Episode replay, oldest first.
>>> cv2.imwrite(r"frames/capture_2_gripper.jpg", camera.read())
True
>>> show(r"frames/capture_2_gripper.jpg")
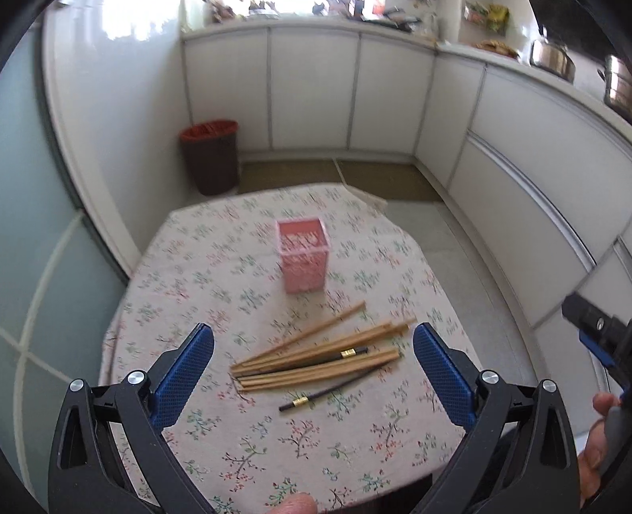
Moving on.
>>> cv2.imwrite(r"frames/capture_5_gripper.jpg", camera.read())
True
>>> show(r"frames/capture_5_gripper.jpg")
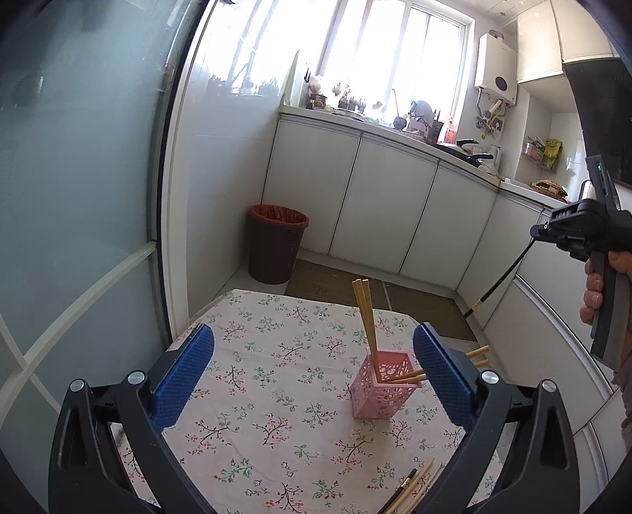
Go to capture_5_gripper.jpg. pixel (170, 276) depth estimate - 35.2 cm
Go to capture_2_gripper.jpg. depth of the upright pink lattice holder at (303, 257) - 34.8 cm
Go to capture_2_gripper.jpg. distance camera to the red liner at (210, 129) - 97.1 cm
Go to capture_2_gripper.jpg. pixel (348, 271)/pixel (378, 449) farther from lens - pixel (348, 271)
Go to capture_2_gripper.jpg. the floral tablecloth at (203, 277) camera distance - 42.8 cm
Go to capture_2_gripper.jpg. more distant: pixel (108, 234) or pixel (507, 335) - pixel (507, 335)
